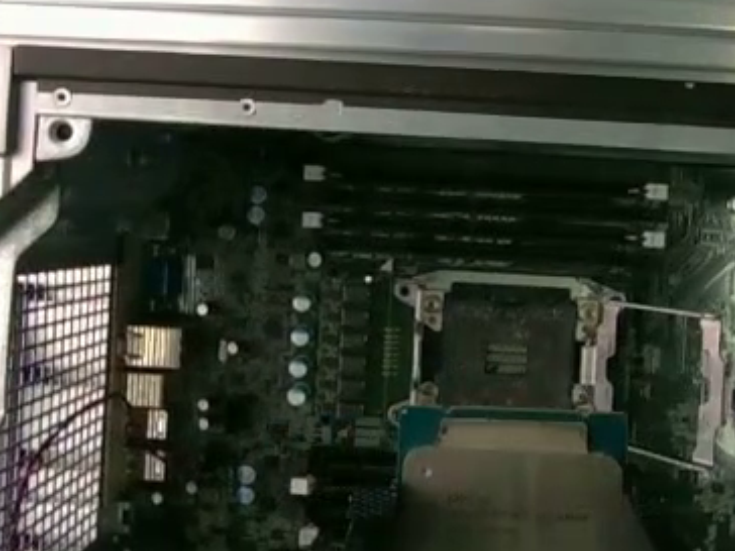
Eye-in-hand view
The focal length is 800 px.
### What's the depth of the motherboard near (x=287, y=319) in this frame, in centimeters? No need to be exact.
Around 37 cm.

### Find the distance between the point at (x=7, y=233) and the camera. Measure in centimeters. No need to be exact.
24 cm from the camera.

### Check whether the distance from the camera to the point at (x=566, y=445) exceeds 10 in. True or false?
False.

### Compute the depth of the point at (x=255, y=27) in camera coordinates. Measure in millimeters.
The depth is 385 mm.

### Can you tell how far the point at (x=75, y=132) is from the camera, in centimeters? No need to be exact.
The point at (x=75, y=132) sits about 22 cm away.

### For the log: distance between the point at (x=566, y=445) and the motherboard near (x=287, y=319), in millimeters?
225 mm or so.

